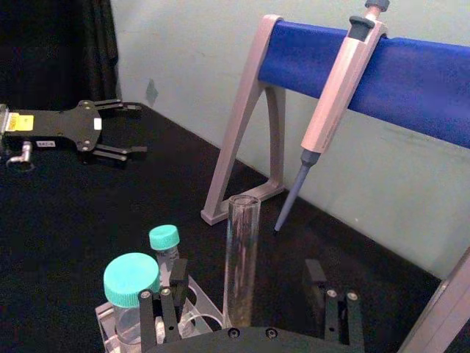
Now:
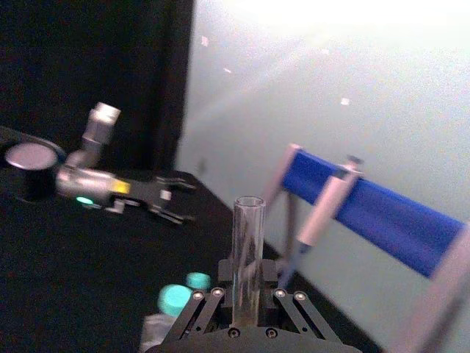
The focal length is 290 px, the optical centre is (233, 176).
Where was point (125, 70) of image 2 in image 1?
out of view
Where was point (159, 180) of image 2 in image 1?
[84, 105]
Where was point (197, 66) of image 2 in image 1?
out of view
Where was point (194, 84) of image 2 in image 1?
out of view
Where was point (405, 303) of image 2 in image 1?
[433, 203]
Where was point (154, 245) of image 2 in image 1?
[106, 197]
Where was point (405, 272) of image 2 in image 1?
[432, 166]
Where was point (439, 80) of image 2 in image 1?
out of view
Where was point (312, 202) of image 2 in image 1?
[309, 93]
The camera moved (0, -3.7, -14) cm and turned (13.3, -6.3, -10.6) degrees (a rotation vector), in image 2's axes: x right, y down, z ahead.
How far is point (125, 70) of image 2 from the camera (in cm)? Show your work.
Same point in image 1: out of view, so can't triangulate
Depth by eye ≈ 97.6 cm
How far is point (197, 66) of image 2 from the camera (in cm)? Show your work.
Same point in image 1: out of view, so can't triangulate
Depth by eye ≈ 101.5 cm
